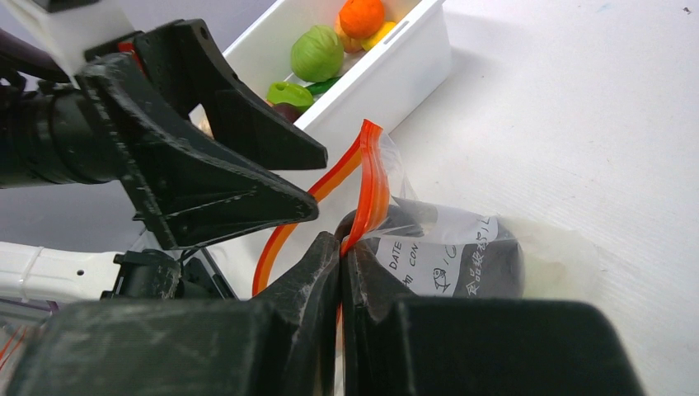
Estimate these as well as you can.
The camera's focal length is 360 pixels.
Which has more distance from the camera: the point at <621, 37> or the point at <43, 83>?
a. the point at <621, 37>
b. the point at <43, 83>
a

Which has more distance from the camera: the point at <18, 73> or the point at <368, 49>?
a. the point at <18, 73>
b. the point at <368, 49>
b

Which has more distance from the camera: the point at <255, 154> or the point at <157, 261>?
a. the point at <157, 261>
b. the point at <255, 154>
a

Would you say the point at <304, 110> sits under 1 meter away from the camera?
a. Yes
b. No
a

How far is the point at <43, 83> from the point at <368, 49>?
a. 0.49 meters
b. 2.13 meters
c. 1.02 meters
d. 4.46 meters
a

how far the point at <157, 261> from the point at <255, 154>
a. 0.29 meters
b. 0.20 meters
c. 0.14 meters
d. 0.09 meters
a

